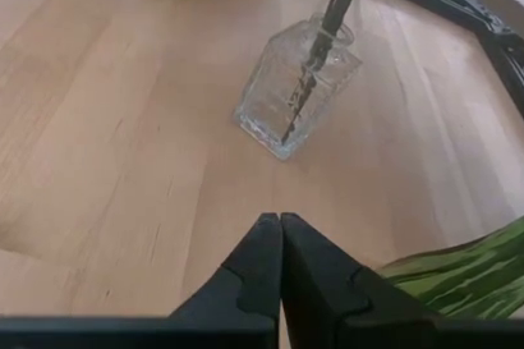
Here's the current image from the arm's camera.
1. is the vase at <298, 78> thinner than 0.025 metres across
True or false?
false
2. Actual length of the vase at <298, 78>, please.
Approximately 0.083 metres.
